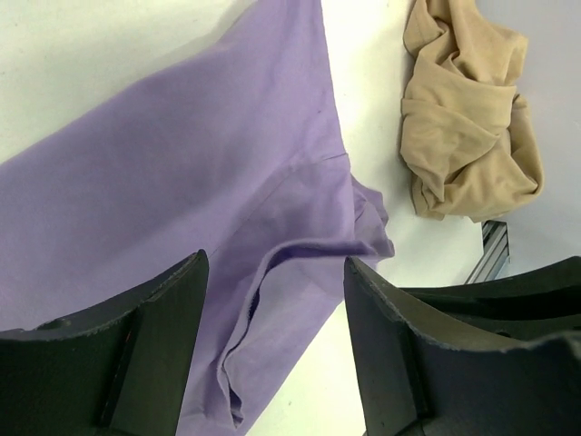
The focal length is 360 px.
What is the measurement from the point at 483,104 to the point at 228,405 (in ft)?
1.091

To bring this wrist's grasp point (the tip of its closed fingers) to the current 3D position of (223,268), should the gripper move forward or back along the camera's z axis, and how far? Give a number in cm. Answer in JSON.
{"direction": "forward", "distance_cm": 8.1}

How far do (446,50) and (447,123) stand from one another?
64 mm

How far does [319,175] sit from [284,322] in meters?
0.117

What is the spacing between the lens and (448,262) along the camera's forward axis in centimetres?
47.8

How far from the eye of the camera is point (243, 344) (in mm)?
246

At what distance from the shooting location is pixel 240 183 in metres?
0.232

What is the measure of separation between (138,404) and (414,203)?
0.353 m

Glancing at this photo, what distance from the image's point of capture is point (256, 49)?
20.5 cm

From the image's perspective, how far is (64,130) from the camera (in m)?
0.164

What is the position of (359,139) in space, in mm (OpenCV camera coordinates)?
(62, -71, 312)

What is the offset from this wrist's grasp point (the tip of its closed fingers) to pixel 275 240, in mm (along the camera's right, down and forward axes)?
(-4, -4, 103)

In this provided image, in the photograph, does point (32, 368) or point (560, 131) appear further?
point (560, 131)

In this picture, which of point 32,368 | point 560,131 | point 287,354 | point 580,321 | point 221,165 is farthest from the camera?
point 560,131

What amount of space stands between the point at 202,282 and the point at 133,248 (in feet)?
0.221

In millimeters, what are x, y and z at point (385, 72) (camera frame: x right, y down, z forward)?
(88, -135, 322)

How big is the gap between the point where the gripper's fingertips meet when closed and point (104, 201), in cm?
9.5

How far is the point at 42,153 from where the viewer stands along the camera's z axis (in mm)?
159

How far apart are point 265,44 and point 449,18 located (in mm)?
213

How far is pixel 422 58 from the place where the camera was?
12.65 inches

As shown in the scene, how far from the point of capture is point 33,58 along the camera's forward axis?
0.153 m

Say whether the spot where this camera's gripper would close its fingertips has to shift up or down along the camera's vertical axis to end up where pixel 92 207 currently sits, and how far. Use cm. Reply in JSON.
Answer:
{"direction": "up", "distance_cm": 2.4}

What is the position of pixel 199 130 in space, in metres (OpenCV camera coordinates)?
(-0.052, -0.053, 0.207)

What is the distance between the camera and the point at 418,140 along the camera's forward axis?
337 millimetres

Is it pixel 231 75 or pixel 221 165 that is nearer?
pixel 231 75

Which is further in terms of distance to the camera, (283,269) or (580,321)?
(283,269)

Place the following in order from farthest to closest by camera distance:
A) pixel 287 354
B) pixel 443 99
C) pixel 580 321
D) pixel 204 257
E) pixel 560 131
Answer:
pixel 560 131 → pixel 443 99 → pixel 287 354 → pixel 580 321 → pixel 204 257
